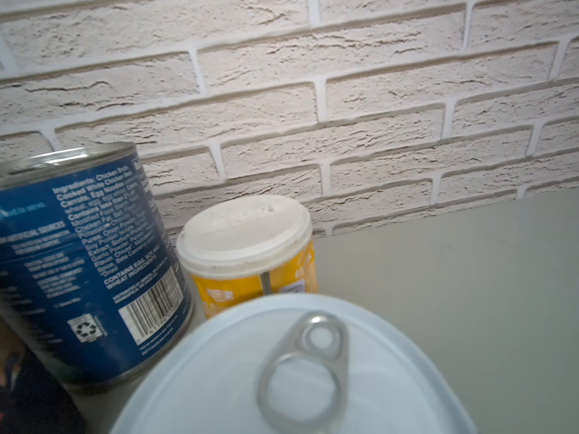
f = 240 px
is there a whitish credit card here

No

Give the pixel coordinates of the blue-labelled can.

(74, 263)

